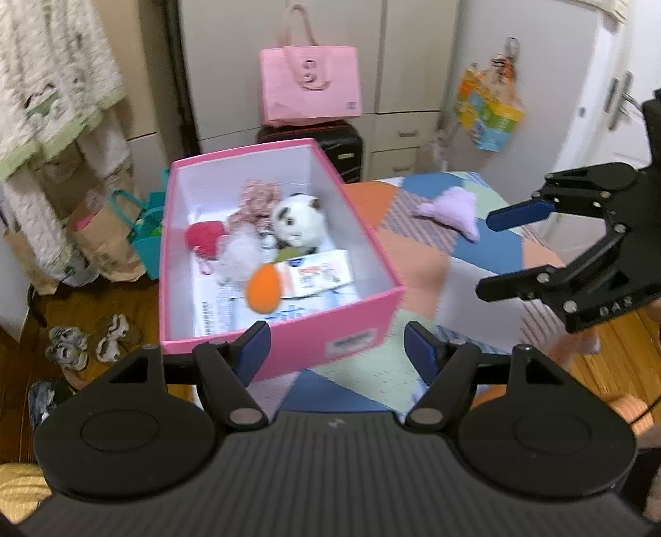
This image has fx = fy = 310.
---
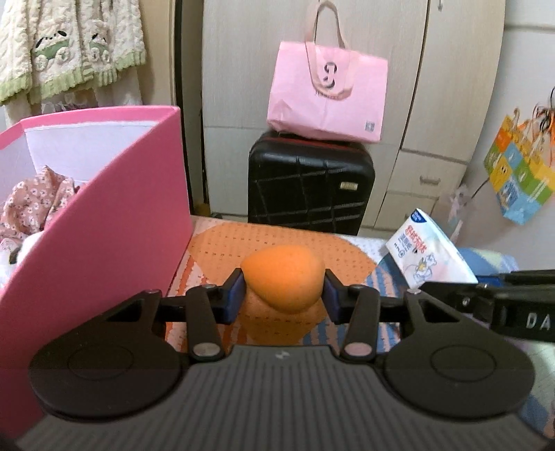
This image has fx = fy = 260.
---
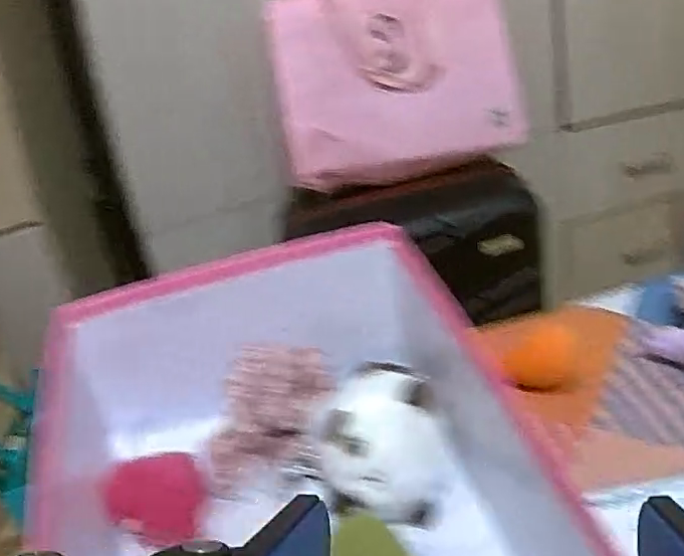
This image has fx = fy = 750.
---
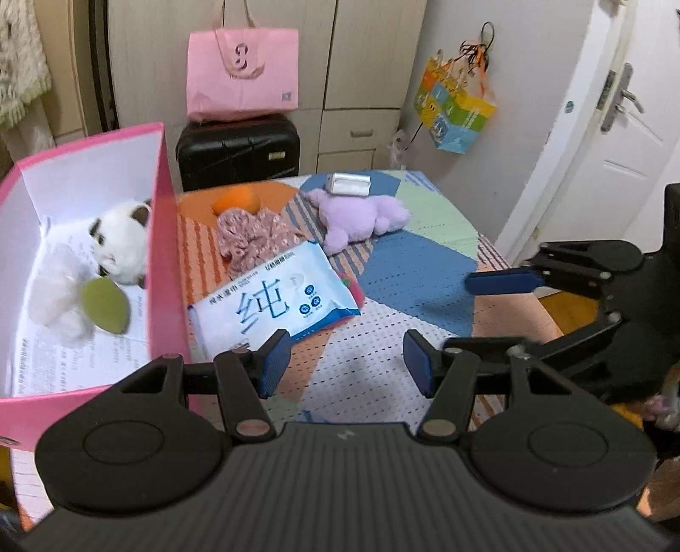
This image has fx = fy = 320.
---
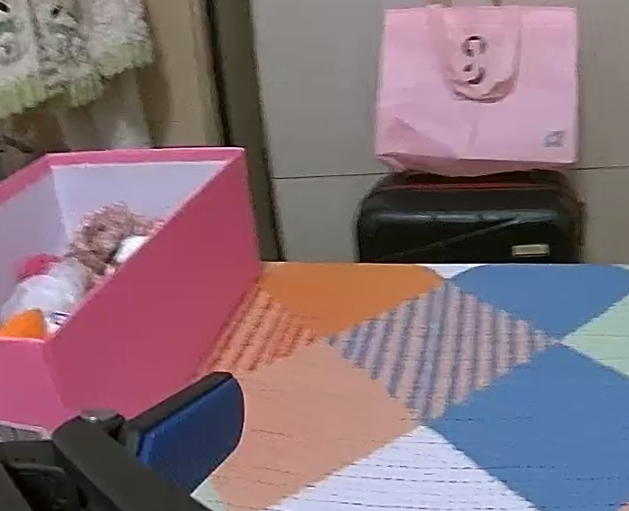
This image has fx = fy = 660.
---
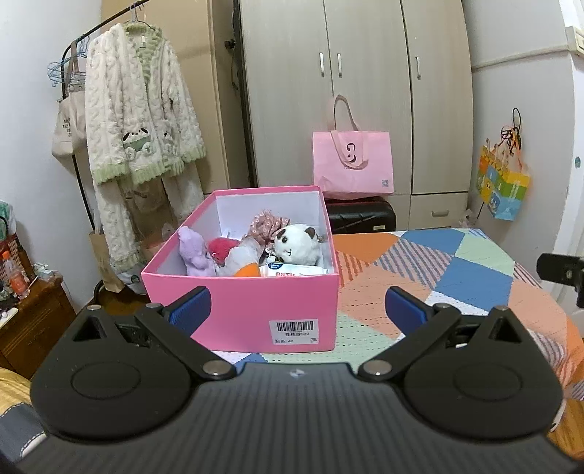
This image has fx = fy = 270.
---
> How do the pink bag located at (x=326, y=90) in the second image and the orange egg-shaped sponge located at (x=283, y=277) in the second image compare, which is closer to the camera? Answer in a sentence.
It's the orange egg-shaped sponge.
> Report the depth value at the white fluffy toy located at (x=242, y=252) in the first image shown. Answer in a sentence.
It's 34.7 cm away.
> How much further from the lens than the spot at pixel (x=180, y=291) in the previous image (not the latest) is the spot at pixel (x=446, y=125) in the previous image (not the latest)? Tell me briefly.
Roughly 59.1 cm.
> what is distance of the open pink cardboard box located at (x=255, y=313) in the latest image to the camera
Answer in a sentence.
The depth is 26.1 cm.
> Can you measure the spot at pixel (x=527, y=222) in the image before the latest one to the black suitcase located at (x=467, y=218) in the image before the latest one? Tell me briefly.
~9.0 cm
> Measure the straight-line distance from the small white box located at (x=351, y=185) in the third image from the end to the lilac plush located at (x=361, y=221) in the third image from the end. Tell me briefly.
Estimated: 4.3 cm.
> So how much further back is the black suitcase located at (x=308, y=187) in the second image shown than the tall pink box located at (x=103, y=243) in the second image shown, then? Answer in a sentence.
The gap is 60.6 cm.
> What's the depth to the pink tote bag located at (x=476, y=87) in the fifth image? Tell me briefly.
About 100.7 cm.
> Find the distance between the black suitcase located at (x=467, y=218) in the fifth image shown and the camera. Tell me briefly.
Depth: 99.6 cm.
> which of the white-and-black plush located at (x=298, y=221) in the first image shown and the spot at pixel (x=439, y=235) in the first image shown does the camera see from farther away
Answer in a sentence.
The spot at pixel (x=439, y=235) in the first image shown is deeper.
